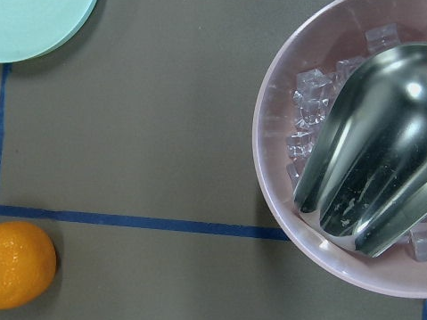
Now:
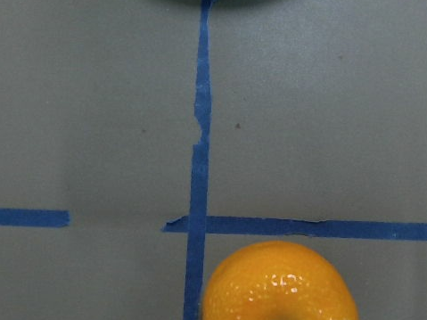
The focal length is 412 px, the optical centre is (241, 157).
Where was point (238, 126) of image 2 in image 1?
[17, 151]
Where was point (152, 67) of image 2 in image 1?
out of view
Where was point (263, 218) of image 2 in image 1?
[27, 207]
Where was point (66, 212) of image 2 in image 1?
out of view
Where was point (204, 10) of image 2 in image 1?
[3, 79]
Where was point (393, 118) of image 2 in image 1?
[107, 148]
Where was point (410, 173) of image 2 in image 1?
[114, 183]
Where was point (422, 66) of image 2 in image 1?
[129, 114]
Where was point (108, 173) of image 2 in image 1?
out of view
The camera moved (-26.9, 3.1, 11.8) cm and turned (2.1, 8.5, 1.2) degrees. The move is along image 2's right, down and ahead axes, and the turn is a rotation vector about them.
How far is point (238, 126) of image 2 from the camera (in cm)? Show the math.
Match in image 1: (17, 151)
Lens distortion: small
Corrected for the turn = (17, 151) rotated by (-2.1, -8.5, -1.2) degrees = (-70, 172)
Parallax in x = -70 − 238 = -308 px
Pixels from centre = -70 − 241 = -311 px
Depth = (focal length × move right − pixels from centre × move ahead) / parallax = (412 × (-26.9) − (-311) × 11.8) / (-308) = (-11082.8 − (-3669.8)) / (-308) = -7413 / (-308) = 24.1 cm
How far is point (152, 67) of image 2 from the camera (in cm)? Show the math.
Match in image 1: out of view, so can't triangulate
Depth ≈ 24.4 cm
